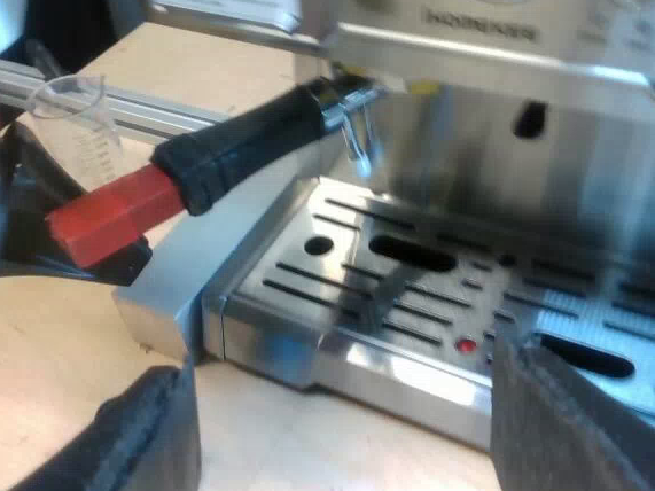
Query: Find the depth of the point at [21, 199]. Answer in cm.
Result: 27.1 cm
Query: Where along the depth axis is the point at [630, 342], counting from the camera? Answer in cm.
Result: 36.5 cm
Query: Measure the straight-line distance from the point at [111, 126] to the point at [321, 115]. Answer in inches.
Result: 8.2 in
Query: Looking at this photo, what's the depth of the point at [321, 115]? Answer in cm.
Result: 35.4 cm
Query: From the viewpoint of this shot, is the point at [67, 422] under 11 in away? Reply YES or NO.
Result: NO
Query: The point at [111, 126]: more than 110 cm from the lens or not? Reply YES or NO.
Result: NO
